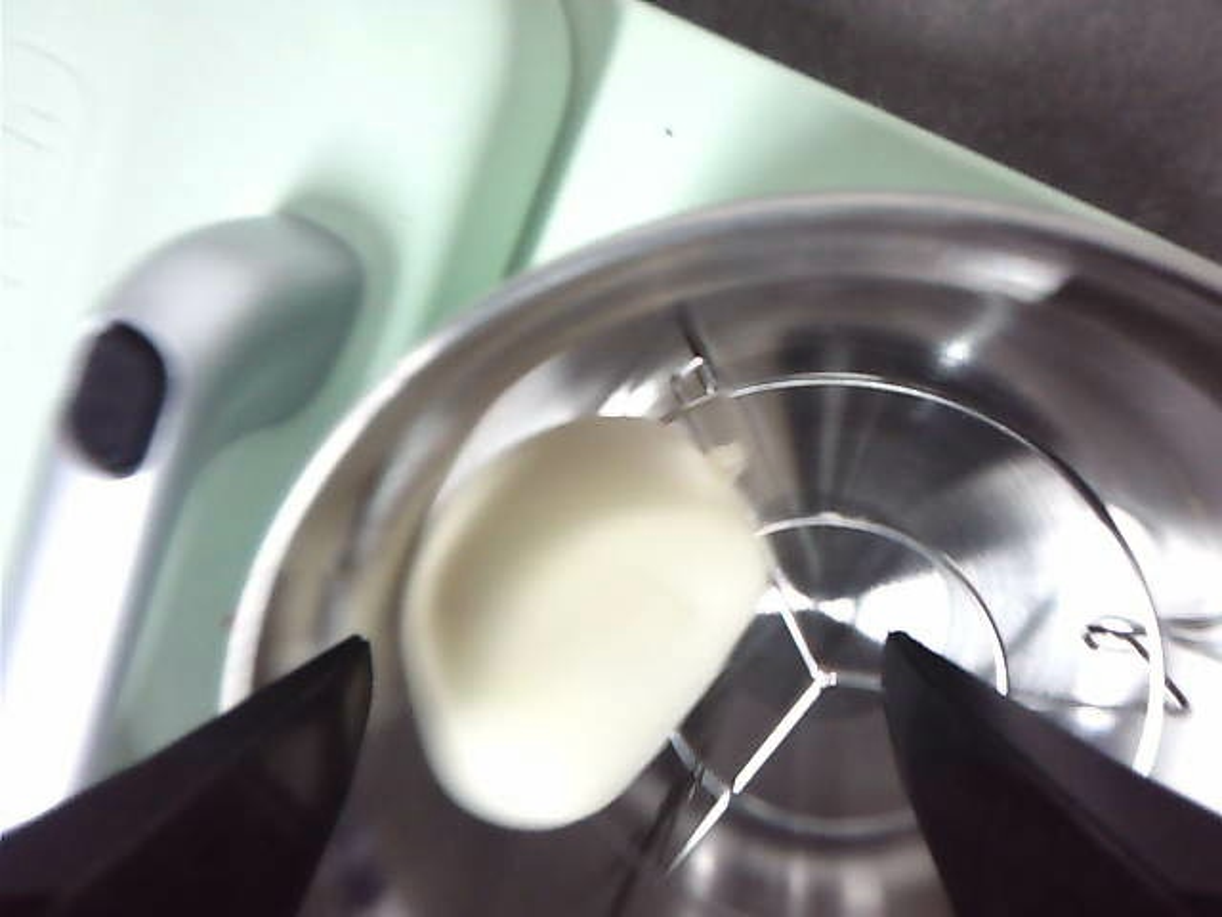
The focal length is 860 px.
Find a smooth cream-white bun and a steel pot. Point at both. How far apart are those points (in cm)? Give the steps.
Smooth cream-white bun: at (573, 614), depth ~ 12.4 cm
Steel pot: at (955, 239), depth ~ 11.8 cm
Gap in the image plane ~ 7.4 cm
Depth gap = 12.4 - 11.8 = 0.6 cm
Total distance = sqrt(gap in the image plane**2 + depth gap**2) = sqrt(7.4**2 + 0.6**2) = 7.4 cm
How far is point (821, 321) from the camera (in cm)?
15.4
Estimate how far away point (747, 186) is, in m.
0.16
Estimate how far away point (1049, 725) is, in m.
0.09
